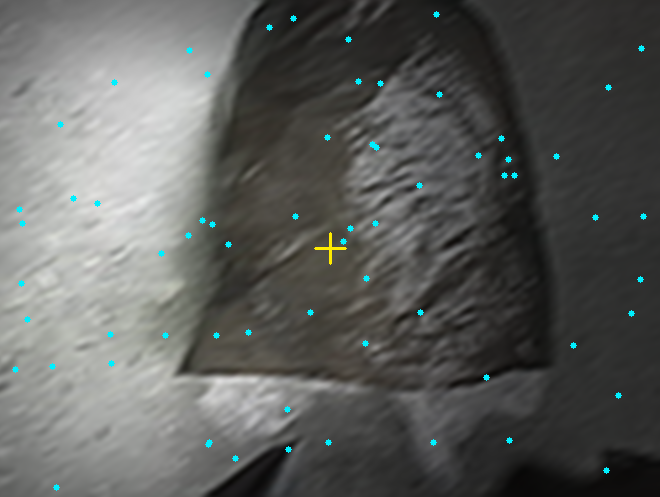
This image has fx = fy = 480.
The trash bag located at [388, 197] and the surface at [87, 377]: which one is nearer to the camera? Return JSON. {"answer": "trash bag located at [388, 197]"}
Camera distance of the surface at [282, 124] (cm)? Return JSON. {"answer_cm": 31.6}
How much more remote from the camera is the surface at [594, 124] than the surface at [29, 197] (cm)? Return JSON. {"answer_cm": 28.8}
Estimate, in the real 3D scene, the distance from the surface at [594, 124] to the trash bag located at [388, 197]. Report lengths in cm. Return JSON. {"answer_cm": 57.4}
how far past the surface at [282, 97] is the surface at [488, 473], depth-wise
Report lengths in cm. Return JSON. {"answer_cm": 26.0}
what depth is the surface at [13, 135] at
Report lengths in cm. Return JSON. {"answer_cm": 41.9}
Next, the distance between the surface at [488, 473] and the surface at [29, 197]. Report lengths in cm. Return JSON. {"answer_cm": 57.4}
